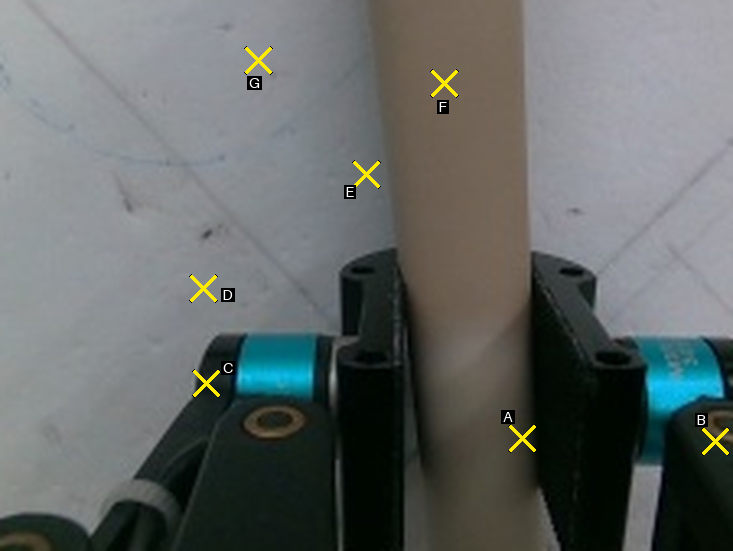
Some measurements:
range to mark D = 11 centimetres
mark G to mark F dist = 5 centimetres
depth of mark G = 11 centimetres
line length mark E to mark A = 5 centimetres
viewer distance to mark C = 8 centimetres
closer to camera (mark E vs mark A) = Mark A
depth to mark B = 6 centimetres
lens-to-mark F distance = 8 centimetres
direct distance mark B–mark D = 8 centimetres
